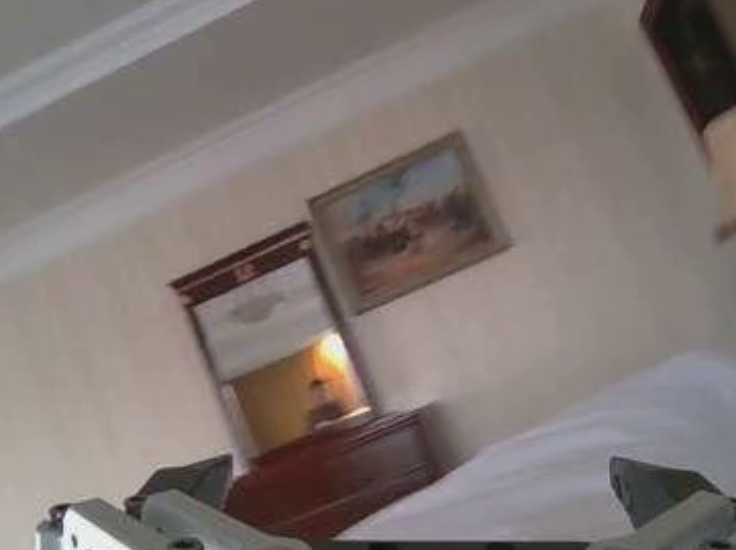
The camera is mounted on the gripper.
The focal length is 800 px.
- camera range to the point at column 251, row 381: 3.6 m.
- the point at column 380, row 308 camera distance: 3.6 m.
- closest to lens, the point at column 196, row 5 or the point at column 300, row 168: The point at column 196, row 5.
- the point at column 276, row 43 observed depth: 3.2 m.
